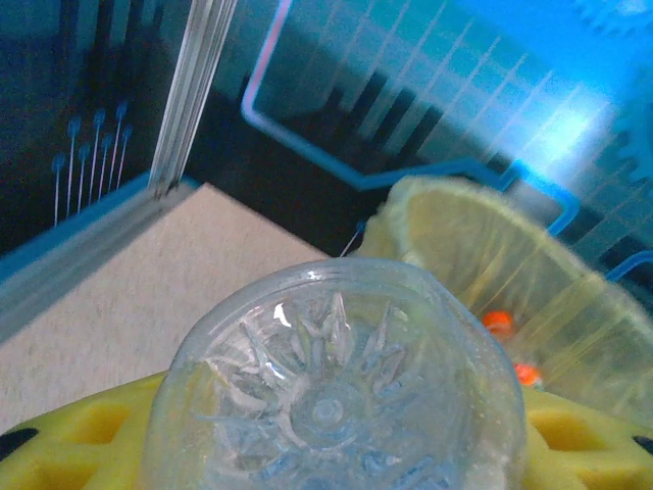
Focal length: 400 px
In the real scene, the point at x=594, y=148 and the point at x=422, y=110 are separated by 220 mm, point to point.
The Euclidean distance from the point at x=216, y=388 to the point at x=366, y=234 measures 233 mm.
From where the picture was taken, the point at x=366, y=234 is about 292 mm away.
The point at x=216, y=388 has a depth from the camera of 66 mm.
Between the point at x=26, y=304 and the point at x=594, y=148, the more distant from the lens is the point at x=594, y=148.
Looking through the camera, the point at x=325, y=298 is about 76 mm away.
